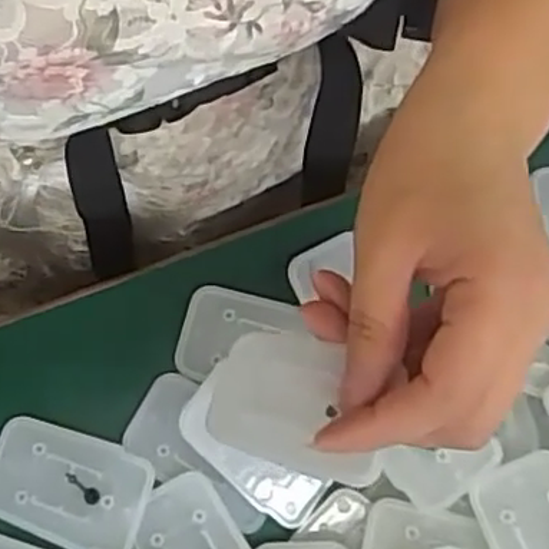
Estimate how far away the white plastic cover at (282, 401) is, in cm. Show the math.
Edge pixels: (234, 344), (377, 477)
Actual span ≈ 6.8 cm
Span in pixels = √((377 − 234)² + (477 − 344)²) = 195 px
Focal length ≈ 840 px
Depth = focal length × actual span ÷ span in pixels = 840 × 6.8 ÷ 195 = 29.3 cm
